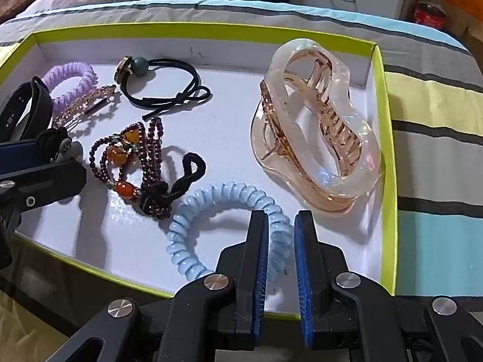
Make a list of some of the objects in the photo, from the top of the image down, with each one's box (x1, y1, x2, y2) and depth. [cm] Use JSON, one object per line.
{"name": "black cord bracelet", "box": [114, 56, 212, 122], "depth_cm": 18.9}
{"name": "purple coil hair tie", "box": [42, 61, 98, 116], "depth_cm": 19.7}
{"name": "dark red beaded bracelet", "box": [89, 117, 205, 220], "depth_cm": 15.2}
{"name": "light blue coil hair tie", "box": [166, 182, 294, 282], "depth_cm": 13.7}

